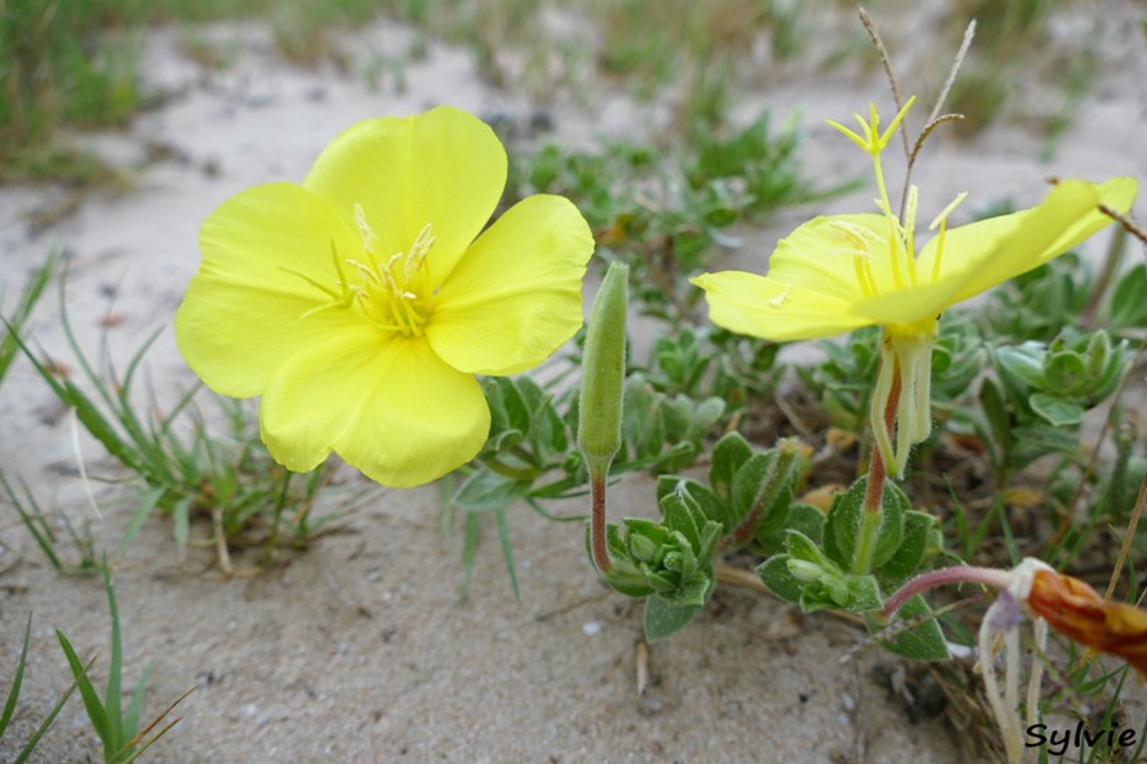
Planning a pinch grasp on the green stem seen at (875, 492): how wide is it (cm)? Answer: 0.3 cm
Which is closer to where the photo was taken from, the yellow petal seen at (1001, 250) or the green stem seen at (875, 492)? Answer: the yellow petal
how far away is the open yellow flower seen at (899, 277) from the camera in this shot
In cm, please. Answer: 19.5 cm
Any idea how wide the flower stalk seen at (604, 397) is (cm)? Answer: 0.6 cm
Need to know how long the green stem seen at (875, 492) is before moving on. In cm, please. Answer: 3.5 cm
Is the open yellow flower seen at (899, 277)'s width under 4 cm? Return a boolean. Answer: false
